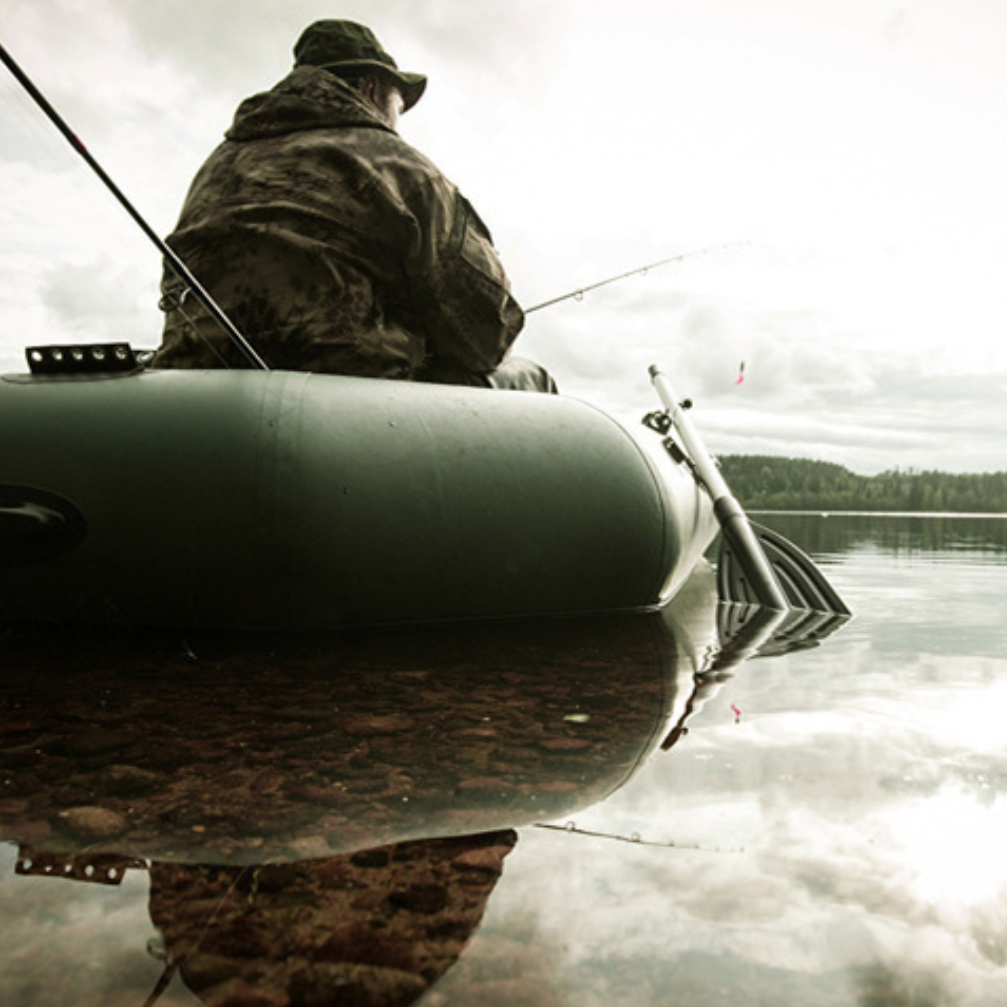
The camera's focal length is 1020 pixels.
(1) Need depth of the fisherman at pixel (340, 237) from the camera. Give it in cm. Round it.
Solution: 162 cm
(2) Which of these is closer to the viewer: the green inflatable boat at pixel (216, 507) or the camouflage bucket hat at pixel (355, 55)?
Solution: The green inflatable boat
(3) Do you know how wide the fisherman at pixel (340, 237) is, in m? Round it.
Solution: 0.59 m
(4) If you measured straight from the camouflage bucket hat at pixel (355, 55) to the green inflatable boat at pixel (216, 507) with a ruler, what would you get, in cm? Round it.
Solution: 101 cm
